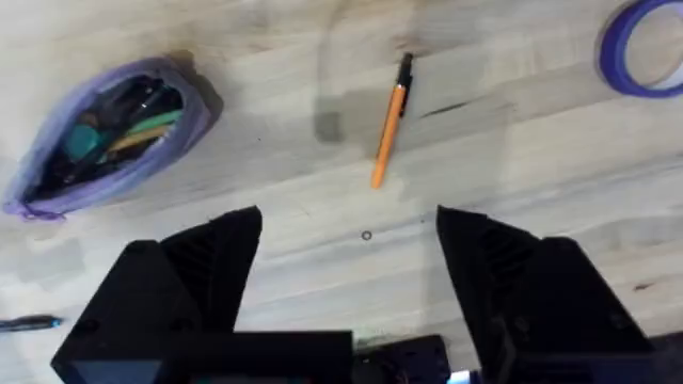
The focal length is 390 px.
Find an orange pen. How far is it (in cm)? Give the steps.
Pixel: (401, 89)
Edges: (374, 188), (411, 53)
Size in pixels = √((411 − 374)² + (188 − 53)²) = 140 px
True size ≈ 14.4 cm
Depth = focal length × true size ÷ size in pixels = 390 × 14.4 ÷ 140 = 40.1 cm
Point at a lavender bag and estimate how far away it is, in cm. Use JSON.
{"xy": [81, 195], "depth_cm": 36.1}
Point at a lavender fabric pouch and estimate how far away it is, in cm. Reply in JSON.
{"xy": [124, 126], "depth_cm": 38.5}
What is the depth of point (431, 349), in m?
0.483
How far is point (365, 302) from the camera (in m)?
0.481
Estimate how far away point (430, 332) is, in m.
0.492
